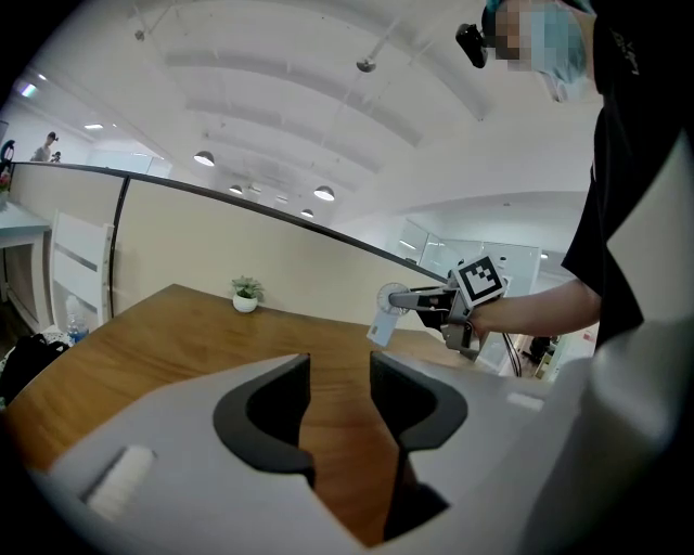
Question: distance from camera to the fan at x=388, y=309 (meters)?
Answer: 0.30 m.

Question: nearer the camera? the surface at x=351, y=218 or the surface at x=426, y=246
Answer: The surface at x=426, y=246.

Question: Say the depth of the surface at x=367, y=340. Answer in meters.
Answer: 0.46 m.

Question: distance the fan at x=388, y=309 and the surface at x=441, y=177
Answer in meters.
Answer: 2.83 m.

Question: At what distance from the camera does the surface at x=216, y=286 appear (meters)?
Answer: 0.38 m.

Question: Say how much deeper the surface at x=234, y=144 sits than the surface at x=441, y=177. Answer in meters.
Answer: 1.01 m.

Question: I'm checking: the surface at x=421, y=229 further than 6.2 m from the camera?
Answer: No.

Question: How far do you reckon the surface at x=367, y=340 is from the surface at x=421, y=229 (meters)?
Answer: 4.11 m.

